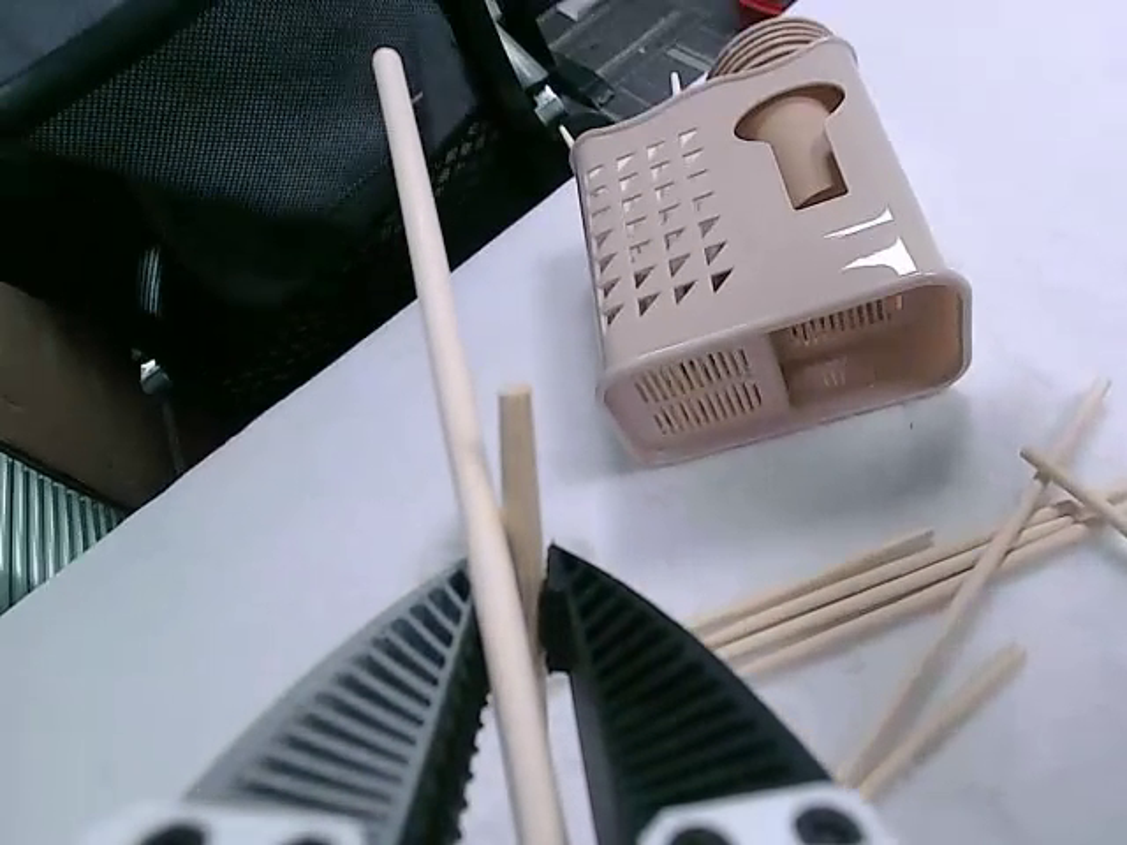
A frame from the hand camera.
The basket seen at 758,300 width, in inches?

around 4.8 inches

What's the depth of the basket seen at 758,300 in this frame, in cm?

around 28.8 centimetres

